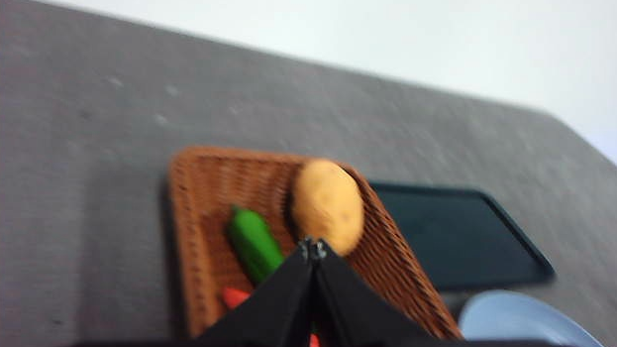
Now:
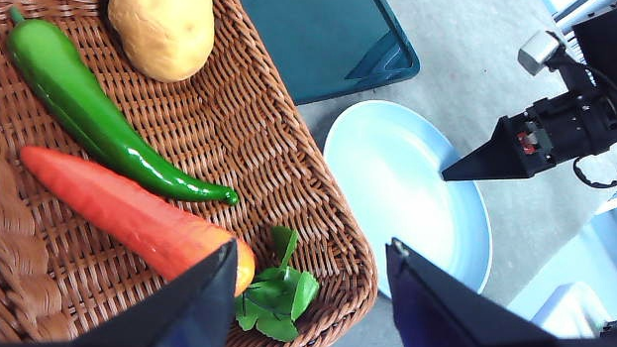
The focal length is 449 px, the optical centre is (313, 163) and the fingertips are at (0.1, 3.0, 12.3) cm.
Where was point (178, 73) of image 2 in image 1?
[337, 251]
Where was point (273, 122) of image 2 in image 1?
[409, 291]
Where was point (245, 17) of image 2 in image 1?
[386, 213]
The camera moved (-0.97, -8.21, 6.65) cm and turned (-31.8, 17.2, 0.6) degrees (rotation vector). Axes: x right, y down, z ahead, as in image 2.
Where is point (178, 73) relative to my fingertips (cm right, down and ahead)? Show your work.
Match in image 1: (337, 251)
Lens distortion: small
Corrected for the turn = (337, 251) rotated by (31.8, -17.2, -0.6) degrees = (193, -10)
Shift in y = -10 - 73 = -83 px
Pixels from centre = -10 - 163 = -173 px
Depth = (focal length · move down - pixels from centre · move ahead) / shift = (449 · (-8.21) - (-173) · 6.65) / (-83) = (-3686.29 - (-1150.45)) / (-83) = -2535.84 / (-83) = 30.6 cm
Right of the camera = (x - centre x) · depth / focal length = (178 - 313) · 30.6 / 449 = -9.2 cm
Down from the camera = (y - centre y) · depth / focal length = (73 - 163) · 30.6 / 449 = -6.1 cm
Offset = (right, down, depth) - fingertips = (-9.2, -6.1, 30.6) - (0.1, 3.0, 12.3) = (-9.3, -9.1, 18.3) cm
Between the fingers? no
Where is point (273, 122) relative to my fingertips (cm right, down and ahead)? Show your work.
Match in image 1: (409, 291)
Lens distortion: small
Corrected for the turn = (409, 291) rotated by (31.8, -17.2, -0.6) degrees = (269, 33)
Shift in y = 33 - 122 = -89 px
Pixels from centre = 33 - 163 = -130 px
Depth = (focal length · move down - pixels from centre · move ahead) / shift = (449 · (-8.21) - (-130) · 6.65) / (-89) = (-3686.29 - (-864.5)) / (-89) = -2821.79 / (-89) = 31.7 cm
Right of the camera = (x - centre x) · depth / focal length = (273 - 313) · 31.7 / 449 = -2.8 cm
Down from the camera = (y - centre y) · depth / focal length = (122 - 163) · 31.7 / 449 = -2.9 cm
Offset = (right, down, depth) - fingertips = (-2.8, -2.9, 31.7) - (0.1, 3.0, 12.3) = (-2.9, -5.9, 19.4) cm
Between the fingers? no
